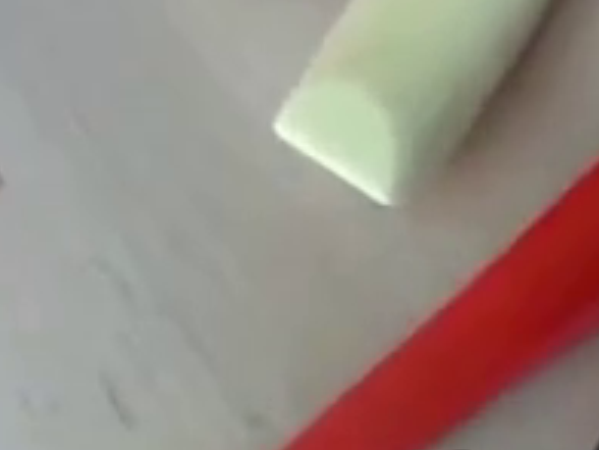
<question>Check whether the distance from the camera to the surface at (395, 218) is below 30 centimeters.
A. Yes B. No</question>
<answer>A. Yes</answer>
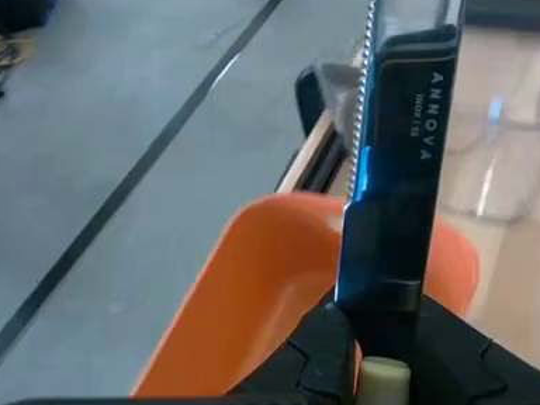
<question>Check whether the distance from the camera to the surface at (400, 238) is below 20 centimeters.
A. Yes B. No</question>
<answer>A. Yes</answer>
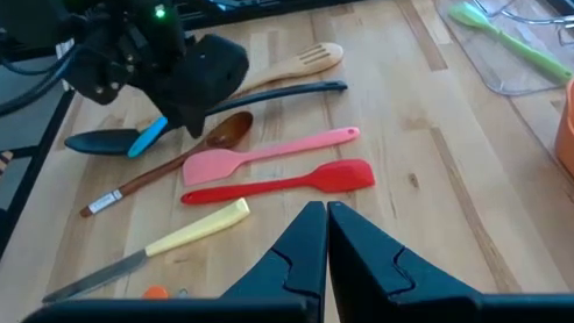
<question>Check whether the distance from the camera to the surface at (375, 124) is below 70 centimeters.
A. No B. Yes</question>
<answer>B. Yes</answer>
